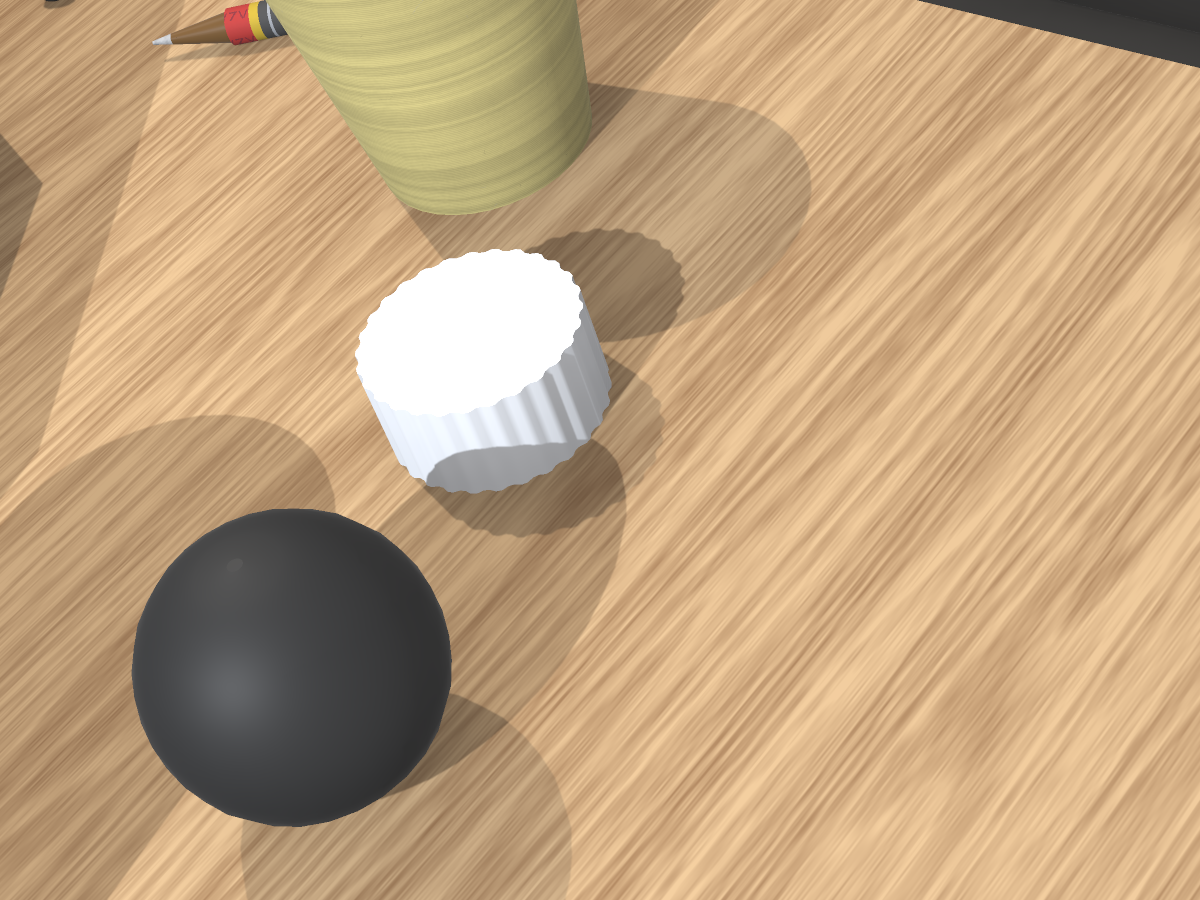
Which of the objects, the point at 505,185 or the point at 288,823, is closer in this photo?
the point at 288,823

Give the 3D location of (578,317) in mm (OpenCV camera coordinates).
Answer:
(-4, -27, 444)

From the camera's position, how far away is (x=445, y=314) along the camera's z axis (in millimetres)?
456

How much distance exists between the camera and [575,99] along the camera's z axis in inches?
20.10

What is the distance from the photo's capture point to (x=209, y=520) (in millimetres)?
466

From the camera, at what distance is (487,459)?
443mm

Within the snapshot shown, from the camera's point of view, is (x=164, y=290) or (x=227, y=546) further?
(x=164, y=290)

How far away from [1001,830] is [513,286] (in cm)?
15.9

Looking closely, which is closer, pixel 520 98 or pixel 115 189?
pixel 520 98

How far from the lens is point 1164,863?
35.2 cm

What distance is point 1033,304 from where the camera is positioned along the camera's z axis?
17.58 inches

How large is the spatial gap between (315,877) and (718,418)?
0.12 m

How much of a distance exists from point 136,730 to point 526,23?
0.17 m

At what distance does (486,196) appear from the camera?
0.51m

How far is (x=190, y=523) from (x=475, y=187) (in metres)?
0.10

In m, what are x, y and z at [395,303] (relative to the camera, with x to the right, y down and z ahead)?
(-0.043, -0.031, 0.463)

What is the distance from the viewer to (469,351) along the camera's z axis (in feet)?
1.46
